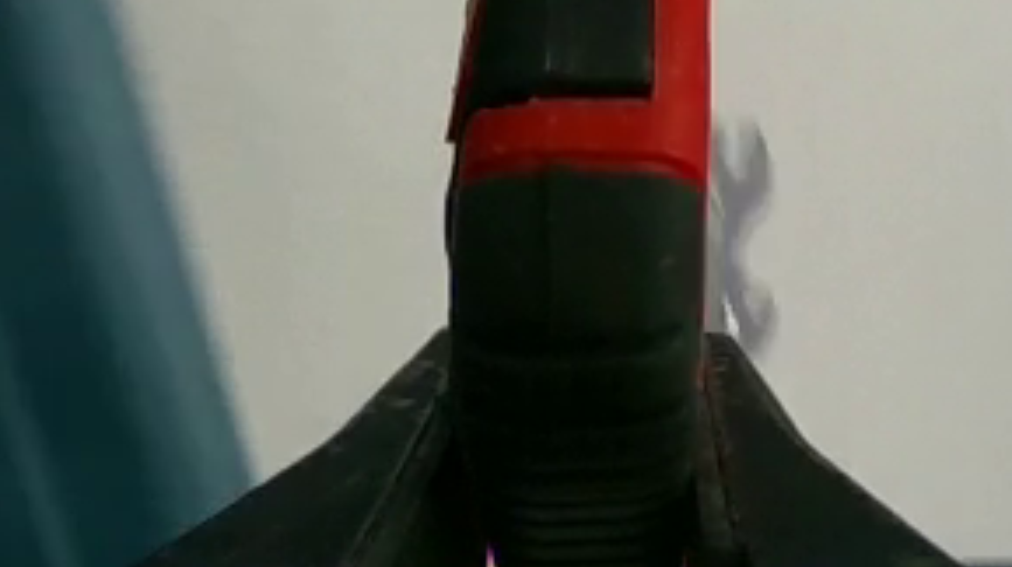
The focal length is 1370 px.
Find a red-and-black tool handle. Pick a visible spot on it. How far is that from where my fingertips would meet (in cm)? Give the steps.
Where the fingertips would meet: pixel (582, 361), depth ≈ 14.9 cm
Red-and-black tool handle: pixel (583, 78), depth ≈ 10.3 cm
Ahead = object depth − fingertip depth = 10.3 − 14.9 = -4.6 cm
Right of the fingertips ≈ 0.2 cm
Down from the fingertips ≈ -2.6 cm
Total distance = √(ahead² + right² + down²) = √((-4.6)² + 0.2² + (-2.6)²) = 5.3 cm
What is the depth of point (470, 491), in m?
0.13
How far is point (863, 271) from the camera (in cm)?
59.5
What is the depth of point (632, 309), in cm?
10.6
